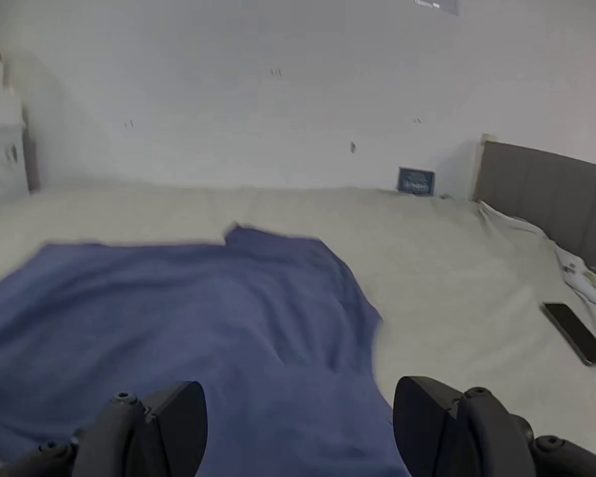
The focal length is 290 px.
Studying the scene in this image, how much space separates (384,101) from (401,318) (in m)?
1.002

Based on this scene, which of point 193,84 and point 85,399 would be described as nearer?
point 85,399

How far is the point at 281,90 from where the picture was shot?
1055mm

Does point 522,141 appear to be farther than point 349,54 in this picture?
Yes

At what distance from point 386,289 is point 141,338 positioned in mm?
368

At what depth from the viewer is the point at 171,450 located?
0.070 meters

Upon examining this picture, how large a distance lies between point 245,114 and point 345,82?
16.65 inches

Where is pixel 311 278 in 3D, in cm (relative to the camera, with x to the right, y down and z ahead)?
(2.2, 6.4, 46.7)

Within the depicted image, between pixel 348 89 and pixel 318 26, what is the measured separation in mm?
296

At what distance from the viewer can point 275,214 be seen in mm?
767

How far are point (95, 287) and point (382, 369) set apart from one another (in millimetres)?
433

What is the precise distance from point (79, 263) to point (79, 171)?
1.005 metres

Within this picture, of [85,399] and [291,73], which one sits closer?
[85,399]

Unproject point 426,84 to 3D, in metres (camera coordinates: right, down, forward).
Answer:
(0.544, -0.668, 1.052)

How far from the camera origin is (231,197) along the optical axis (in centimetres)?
91.8

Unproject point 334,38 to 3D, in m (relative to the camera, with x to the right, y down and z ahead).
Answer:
(0.141, -0.805, 0.980)

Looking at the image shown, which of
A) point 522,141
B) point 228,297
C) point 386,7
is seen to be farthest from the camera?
point 522,141

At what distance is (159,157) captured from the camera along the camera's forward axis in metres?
1.122

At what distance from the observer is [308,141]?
1133 millimetres

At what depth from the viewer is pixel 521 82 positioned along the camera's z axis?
1021 mm

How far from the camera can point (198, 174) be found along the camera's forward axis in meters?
1.156

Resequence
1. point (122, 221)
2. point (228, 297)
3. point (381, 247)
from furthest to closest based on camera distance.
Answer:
point (122, 221) → point (381, 247) → point (228, 297)

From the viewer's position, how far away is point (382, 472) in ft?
0.598
